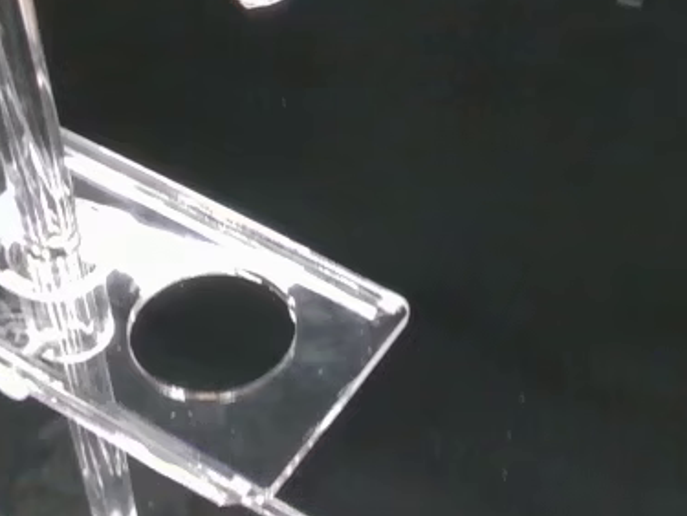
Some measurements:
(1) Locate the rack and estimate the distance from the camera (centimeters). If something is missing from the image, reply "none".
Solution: (255, 333), 54.7 centimetres
